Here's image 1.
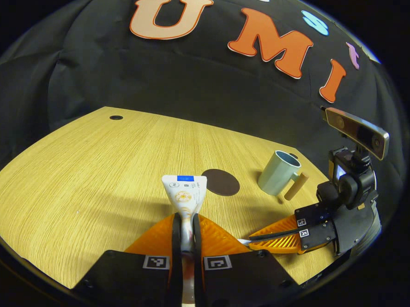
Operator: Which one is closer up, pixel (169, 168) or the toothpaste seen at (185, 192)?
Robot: toothpaste seen at (185, 192)
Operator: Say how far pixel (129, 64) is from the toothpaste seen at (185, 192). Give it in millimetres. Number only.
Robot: 729
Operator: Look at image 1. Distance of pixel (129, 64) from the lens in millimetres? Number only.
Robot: 511
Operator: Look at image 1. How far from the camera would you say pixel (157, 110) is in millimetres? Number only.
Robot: 696
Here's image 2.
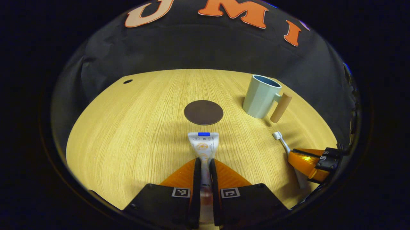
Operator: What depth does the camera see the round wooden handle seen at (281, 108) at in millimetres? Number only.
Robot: 169
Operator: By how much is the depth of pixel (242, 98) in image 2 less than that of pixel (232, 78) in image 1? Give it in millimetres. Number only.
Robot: 309
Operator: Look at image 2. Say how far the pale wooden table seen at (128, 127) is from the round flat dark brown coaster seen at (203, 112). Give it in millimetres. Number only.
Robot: 184
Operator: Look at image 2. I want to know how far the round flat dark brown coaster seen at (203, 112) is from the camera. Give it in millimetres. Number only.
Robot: 239
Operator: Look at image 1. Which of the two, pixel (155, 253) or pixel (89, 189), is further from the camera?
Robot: pixel (89, 189)
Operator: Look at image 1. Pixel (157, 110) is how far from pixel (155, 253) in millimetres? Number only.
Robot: 737
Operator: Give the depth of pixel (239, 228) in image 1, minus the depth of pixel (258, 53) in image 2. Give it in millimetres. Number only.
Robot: -181
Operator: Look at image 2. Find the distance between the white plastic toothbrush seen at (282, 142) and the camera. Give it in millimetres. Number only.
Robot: 178
